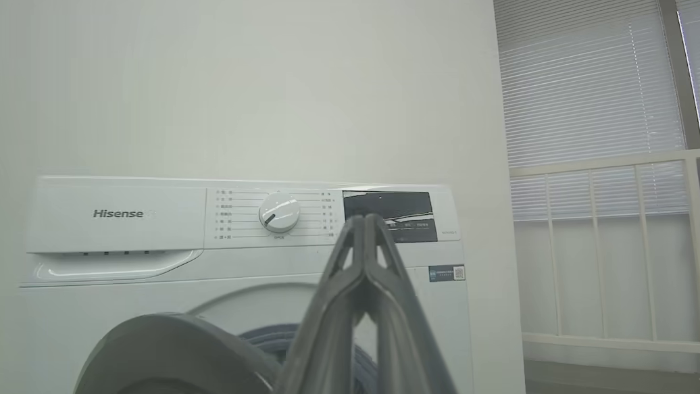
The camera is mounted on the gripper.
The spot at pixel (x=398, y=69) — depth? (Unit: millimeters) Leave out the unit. 1176
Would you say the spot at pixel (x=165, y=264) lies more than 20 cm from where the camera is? Yes.
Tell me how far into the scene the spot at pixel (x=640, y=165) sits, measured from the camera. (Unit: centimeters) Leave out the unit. 175.9
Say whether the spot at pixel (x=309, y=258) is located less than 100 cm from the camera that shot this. Yes.
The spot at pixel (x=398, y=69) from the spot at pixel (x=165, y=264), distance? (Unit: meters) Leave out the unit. 1.003
